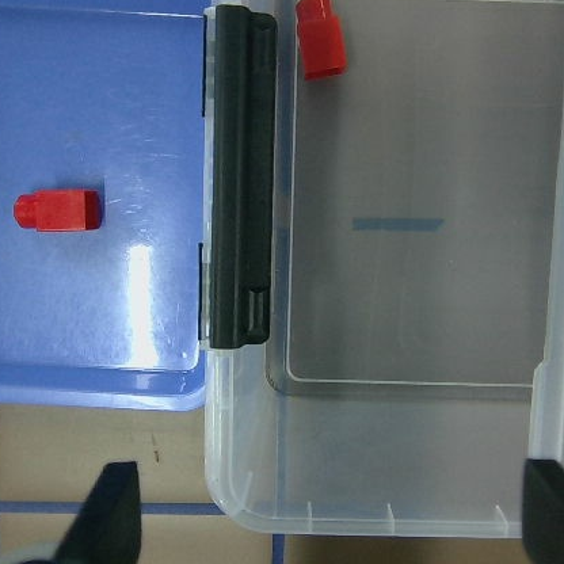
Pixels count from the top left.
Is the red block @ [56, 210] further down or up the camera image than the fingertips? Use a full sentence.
In the camera image, the red block @ [56, 210] appears further up.
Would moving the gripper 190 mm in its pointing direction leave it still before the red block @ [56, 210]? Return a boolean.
True
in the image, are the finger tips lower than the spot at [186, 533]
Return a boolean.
False.
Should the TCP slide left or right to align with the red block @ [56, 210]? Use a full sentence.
To line up with the red block @ [56, 210], the gripper must shift left.
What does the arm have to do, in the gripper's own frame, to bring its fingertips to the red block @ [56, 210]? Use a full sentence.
The TCP reaches the red block @ [56, 210] after a tool-frame translation of 185 mm to the left, 47 mm up and 315 mm forward.
